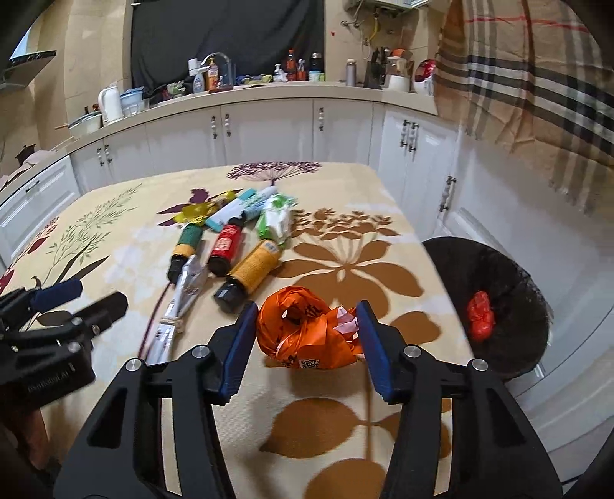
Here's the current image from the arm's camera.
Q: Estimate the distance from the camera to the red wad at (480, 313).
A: 331 mm
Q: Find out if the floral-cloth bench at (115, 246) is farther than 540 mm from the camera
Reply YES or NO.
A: NO
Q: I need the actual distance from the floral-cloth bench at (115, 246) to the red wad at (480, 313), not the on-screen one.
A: 583 mm
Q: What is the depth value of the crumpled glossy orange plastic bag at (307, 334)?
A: 101 mm
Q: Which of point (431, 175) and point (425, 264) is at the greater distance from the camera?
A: point (431, 175)
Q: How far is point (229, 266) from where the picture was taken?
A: 195 mm
